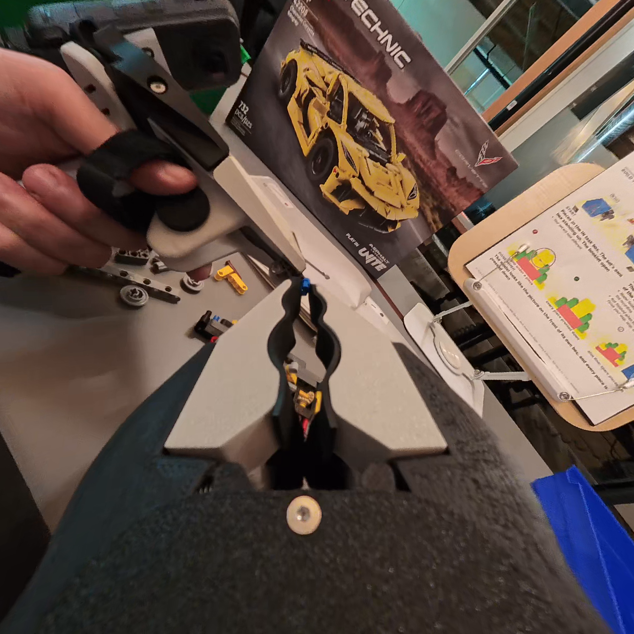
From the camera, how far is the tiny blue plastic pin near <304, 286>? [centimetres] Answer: 13.9 centimetres
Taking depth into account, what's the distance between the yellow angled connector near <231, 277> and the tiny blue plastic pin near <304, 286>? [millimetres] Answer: 172 millimetres
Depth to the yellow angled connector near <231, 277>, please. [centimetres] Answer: 28.9 centimetres
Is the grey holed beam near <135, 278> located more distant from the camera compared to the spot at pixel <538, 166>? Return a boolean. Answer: false
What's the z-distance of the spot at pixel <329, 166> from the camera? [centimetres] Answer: 47.2 centimetres
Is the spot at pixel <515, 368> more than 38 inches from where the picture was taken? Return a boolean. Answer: true
